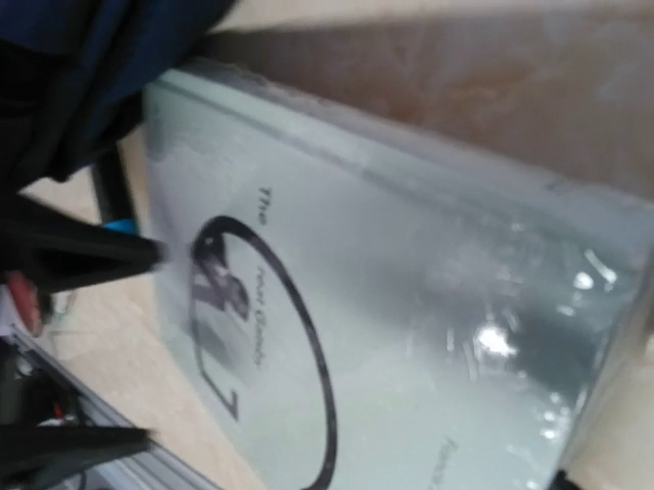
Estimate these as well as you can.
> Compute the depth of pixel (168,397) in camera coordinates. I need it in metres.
0.330 metres.
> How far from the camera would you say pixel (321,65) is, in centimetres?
16.4 centimetres.
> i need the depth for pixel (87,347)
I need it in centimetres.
43.5 centimetres.
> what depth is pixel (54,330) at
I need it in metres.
0.508 metres.
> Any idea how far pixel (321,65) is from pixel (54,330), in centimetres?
46.8 centimetres.
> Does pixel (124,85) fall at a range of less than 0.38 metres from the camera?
Yes.
